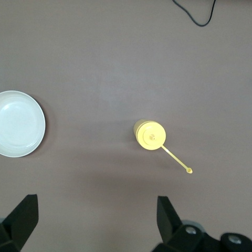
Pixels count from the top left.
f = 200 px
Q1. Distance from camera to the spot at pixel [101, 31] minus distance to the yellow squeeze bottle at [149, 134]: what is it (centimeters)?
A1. 15.4

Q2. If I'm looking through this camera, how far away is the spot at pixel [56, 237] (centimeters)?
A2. 62.7

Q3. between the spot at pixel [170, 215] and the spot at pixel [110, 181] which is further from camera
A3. spot at pixel [110, 181]

